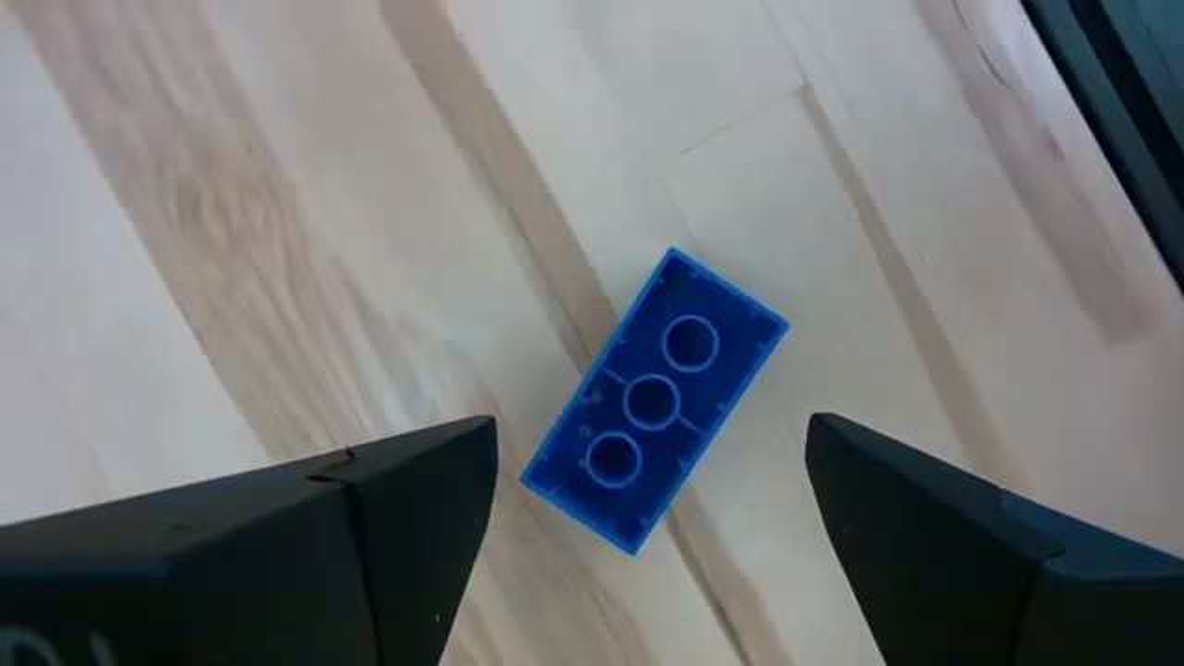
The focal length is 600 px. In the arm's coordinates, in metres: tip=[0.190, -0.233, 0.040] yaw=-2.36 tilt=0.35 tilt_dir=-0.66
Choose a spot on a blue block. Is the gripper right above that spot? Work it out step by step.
Blue block: at (659, 400)
Where the gripper would land: (649, 422)
Error right in the image ≈ 0.002 m
Error up in the image ≈ 0.005 m
Image right, in the arm's axes = (cos(yaw), sin(yaw)) = (cos(-2.36), sin(-2.36)) = (-0.710, -0.704)
Image up, in the arm's axes = (-sin(yaw), cos(yaw)) = (0.704, -0.710)
Move = error right × image right + error up × image up = 0.002 × (-0.710, -0.704) + 0.005 × (0.704, -0.710) = (0.002, -0.005) m
Goal = tip + move = (0.190, -0.233) + (0.002, -0.005) = (0.192, -0.238) m
Distance to move = √(0.002² + (-0.005)²) = 0.005 m
Lined up (within 0.02 m)? 0.005 < 0.02, so yes
